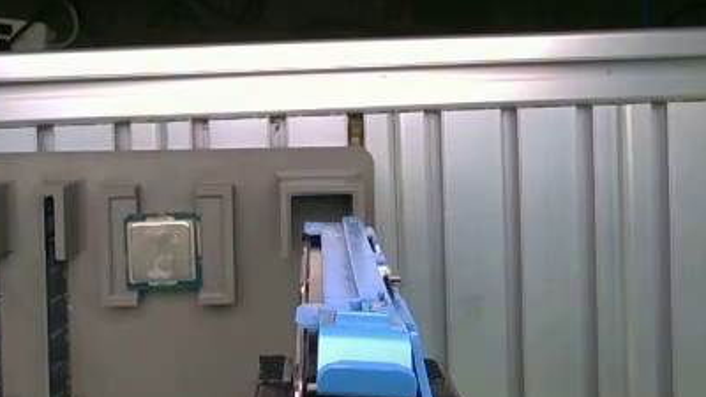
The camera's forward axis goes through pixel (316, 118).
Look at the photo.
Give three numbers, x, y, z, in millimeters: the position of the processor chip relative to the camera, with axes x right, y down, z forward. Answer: -75, 61, 340
